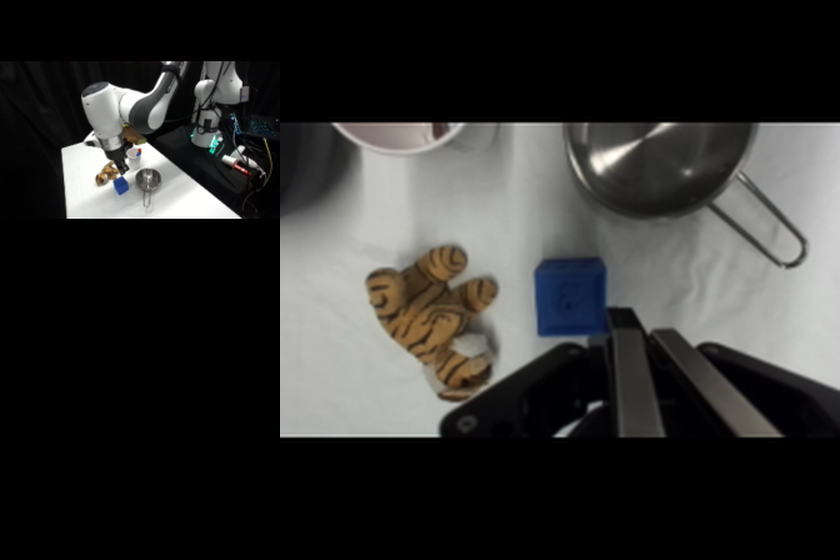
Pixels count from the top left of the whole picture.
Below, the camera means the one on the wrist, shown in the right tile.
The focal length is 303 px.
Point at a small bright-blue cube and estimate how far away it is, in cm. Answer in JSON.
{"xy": [571, 298], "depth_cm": 24.0}
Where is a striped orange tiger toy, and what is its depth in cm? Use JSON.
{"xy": [431, 313], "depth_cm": 23.9}
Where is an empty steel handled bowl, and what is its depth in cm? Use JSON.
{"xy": [661, 166], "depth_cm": 26.4}
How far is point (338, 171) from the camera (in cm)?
27.9
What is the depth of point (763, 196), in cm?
23.2
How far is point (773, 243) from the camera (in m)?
0.28
